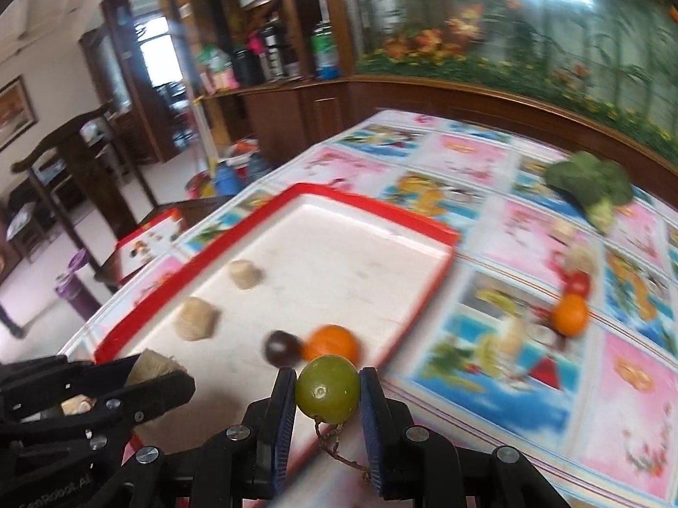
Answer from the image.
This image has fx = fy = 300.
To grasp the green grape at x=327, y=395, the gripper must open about 26 millimetres.
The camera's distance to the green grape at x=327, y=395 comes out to 107 millimetres.
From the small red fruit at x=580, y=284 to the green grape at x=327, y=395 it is 231 millimetres.
